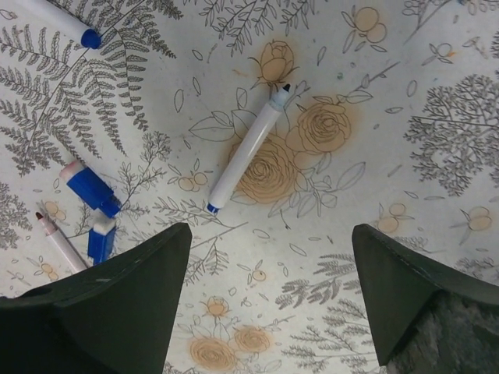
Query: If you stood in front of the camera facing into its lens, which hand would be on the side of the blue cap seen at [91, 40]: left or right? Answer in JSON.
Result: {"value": "right"}
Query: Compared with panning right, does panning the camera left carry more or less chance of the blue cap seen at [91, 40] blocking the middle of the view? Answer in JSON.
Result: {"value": "more"}
